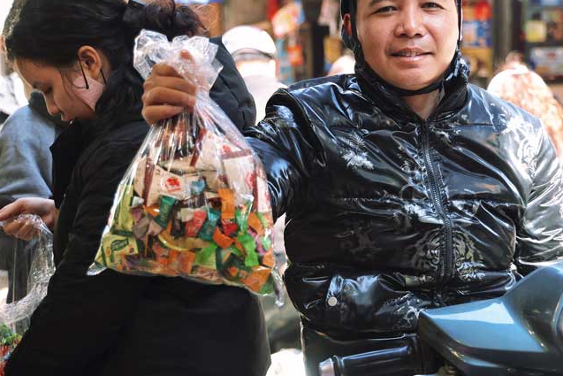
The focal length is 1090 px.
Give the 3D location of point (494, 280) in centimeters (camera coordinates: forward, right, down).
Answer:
(236, 46, 20)

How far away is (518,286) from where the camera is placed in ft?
5.62

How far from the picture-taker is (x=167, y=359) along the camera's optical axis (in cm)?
256

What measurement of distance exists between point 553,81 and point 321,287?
8.05 meters

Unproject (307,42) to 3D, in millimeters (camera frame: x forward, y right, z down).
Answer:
(12887, 305, -1723)

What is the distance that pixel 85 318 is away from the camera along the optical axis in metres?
2.51

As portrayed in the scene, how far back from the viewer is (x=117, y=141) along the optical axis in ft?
8.29

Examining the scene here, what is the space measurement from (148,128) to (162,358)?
54cm

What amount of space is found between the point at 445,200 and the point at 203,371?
0.73m

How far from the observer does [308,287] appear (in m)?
2.37

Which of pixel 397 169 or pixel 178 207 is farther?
pixel 397 169

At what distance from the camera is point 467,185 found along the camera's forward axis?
7.74 ft

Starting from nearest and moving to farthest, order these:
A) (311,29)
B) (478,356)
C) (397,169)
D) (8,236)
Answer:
1. (478,356)
2. (397,169)
3. (8,236)
4. (311,29)

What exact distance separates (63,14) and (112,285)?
0.69 m

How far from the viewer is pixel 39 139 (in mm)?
4268

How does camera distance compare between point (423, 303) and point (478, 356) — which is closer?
point (478, 356)

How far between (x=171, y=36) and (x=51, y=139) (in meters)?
1.76

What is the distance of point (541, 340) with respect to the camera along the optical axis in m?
1.66

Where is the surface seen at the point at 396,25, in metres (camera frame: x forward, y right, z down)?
(2.42, 0.26, -0.36)

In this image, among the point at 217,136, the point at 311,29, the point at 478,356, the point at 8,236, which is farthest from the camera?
the point at 311,29

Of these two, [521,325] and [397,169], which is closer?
[521,325]

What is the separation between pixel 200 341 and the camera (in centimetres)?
258

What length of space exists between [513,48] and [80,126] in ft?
26.3
